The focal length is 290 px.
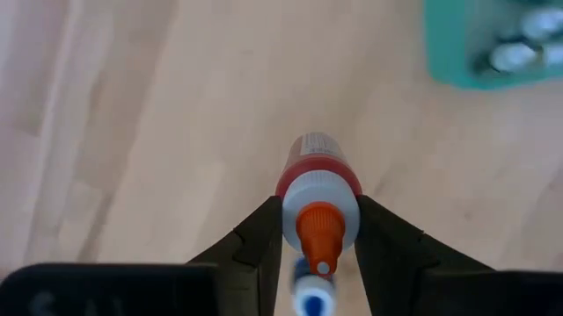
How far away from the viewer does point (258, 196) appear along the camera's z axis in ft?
0.91

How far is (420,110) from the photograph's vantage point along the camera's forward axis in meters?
0.25

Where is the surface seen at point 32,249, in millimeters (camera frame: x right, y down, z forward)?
(-270, 95, 302)

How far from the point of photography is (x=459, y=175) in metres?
0.26

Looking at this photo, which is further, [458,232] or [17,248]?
[17,248]

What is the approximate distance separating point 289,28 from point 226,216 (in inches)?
7.30

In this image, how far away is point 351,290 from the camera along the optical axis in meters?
0.29

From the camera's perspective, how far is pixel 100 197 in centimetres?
28.7

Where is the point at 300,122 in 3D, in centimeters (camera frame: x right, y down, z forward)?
(1.5, -3.6, 26.2)

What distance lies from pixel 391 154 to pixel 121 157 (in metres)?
0.26

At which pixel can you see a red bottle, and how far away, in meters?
[318,197], 0.095 meters

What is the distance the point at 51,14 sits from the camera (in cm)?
25.4

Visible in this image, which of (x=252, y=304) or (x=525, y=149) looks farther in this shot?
(x=525, y=149)

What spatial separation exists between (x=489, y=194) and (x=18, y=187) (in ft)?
1.53

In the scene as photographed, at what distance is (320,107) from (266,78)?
55 millimetres

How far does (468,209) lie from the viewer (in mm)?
269

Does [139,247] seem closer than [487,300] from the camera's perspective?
No

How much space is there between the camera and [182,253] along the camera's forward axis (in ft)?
0.97
